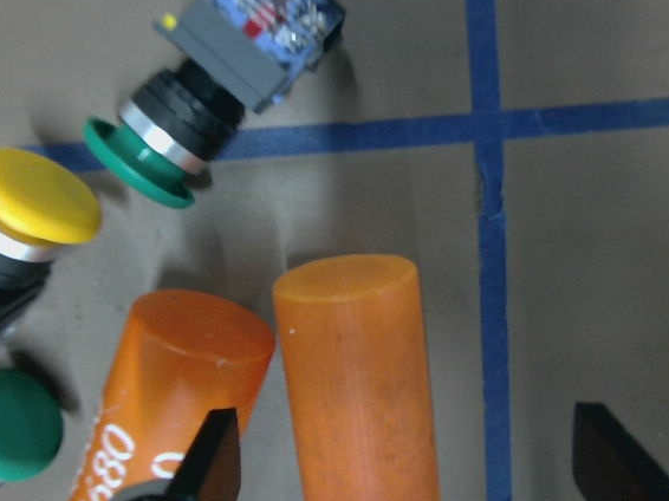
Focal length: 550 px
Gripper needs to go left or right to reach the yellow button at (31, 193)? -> left
